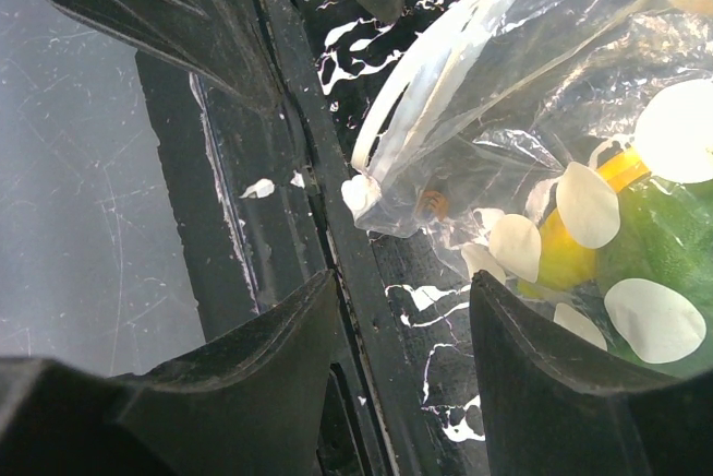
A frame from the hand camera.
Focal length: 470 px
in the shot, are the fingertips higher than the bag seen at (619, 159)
no
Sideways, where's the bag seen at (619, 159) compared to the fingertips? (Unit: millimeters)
right 66
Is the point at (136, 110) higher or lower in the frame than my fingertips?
higher
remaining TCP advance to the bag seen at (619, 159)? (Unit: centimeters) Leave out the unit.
2.3
